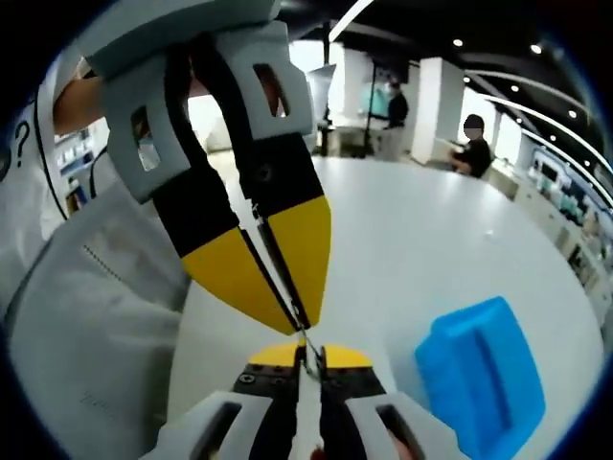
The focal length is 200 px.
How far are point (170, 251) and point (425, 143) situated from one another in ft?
13.07

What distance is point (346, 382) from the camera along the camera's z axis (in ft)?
0.21

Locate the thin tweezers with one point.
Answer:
[309, 354]

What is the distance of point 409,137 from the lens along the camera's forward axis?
11.301ft

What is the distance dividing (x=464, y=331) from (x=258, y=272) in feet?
0.77

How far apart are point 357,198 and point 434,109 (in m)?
3.60

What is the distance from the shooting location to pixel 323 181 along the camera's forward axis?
0.47 meters

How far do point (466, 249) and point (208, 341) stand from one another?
16.48 inches

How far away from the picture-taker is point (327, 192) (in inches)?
16.82

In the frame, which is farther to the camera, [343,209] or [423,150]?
[423,150]

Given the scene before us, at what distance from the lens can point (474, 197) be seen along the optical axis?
1.663 ft

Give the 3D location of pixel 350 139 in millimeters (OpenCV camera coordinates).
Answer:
(518, -1339, 2306)

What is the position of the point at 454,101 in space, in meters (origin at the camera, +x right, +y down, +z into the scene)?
(2.512, -2.486, 2.153)

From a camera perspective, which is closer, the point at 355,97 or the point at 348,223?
the point at 348,223

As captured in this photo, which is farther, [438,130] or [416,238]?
[438,130]

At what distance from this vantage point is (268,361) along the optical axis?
0.08 m

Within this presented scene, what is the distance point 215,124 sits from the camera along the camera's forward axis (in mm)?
3246

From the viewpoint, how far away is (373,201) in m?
0.40
